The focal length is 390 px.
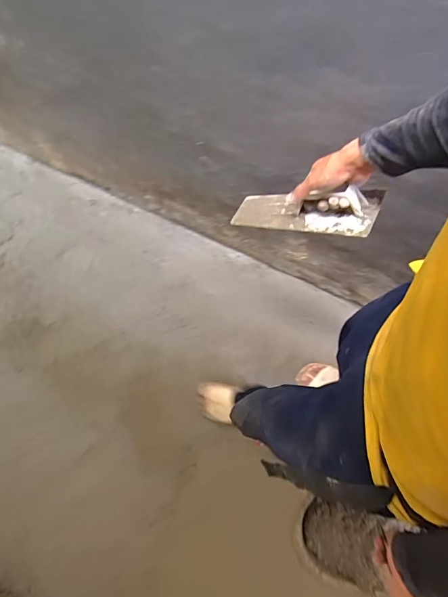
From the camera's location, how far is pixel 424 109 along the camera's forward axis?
1.587ft

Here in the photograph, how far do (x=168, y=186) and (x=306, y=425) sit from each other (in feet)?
2.93

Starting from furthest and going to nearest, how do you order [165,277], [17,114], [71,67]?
[165,277] > [17,114] > [71,67]

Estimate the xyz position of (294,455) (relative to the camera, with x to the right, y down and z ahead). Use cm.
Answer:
(11.0, 24.4, 60.3)

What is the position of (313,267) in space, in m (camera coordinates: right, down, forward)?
(0.291, -0.102, 1.263)

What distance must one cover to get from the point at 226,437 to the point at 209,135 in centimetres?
94.8

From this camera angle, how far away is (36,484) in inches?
50.65

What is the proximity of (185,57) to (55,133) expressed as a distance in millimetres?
729

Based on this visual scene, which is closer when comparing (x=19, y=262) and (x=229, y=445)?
(x=229, y=445)

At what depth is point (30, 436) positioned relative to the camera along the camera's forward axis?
1.31 meters

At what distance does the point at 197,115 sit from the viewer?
800 millimetres

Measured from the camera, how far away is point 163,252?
1500mm

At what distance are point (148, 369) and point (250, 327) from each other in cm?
39.1

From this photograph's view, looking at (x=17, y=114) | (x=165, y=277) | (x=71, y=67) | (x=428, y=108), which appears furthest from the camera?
(x=165, y=277)

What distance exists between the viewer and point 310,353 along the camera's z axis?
4.517 feet

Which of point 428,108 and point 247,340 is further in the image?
point 247,340

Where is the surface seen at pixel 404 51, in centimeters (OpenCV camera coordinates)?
(22.5, -30.8, 48.5)

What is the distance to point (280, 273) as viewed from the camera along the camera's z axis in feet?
4.72

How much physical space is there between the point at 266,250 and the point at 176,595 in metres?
1.12

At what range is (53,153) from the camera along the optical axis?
56.25 inches

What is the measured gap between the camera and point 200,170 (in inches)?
40.53

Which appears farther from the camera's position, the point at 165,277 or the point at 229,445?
the point at 165,277

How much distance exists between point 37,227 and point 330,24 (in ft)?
4.38
